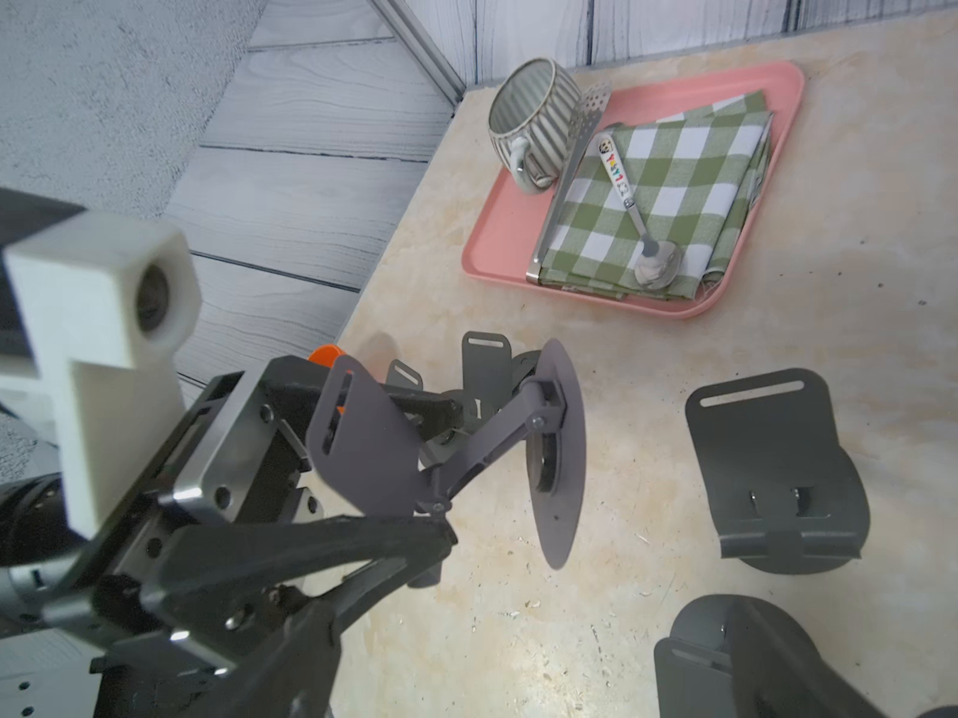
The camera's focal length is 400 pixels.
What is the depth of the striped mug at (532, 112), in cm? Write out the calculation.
Physical span ≈ 12.1 cm
Edges: (515, 181), (547, 58)
Span in pixels = sqrt((547 - 515)^2 + (181 - 58)^2) = 127 px
Depth = focal length * physical span / span in pixels = 400 * 12.1 / 127 = 38.1 cm
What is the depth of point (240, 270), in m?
0.580
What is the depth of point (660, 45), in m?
0.431
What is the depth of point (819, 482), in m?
0.181
